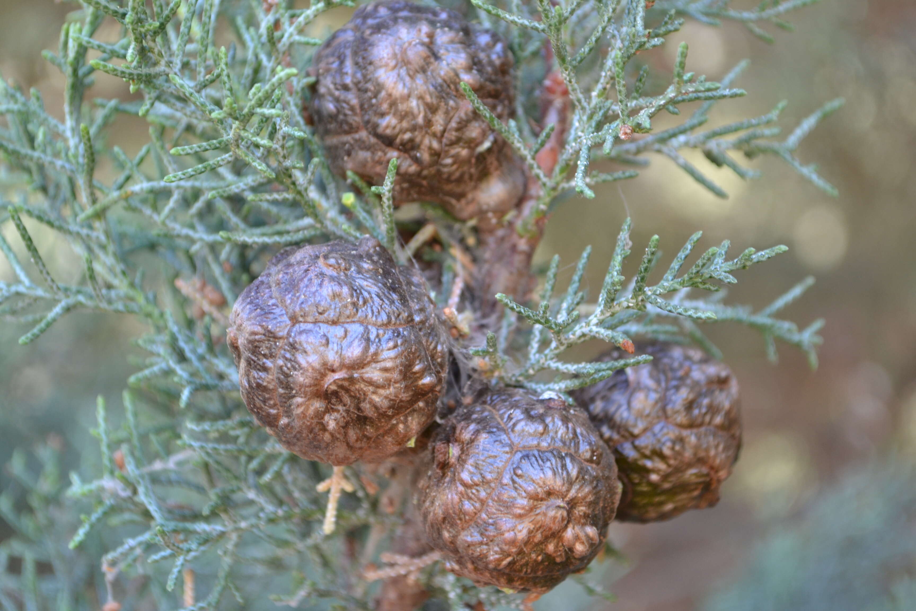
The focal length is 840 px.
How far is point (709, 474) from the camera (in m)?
0.108
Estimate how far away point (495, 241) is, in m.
0.119
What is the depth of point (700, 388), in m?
0.107
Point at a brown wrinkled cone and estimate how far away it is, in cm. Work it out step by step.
Pixel: (338, 351)
Edges: (290, 248), (387, 455)
Apparent size = √((387 - 290)² + (455 - 248)²) = 229 px
Actual size ≈ 2.4 cm
Depth = focal length · actual size / apparent size = 840 · 2.4 / 229 = 8.8 cm
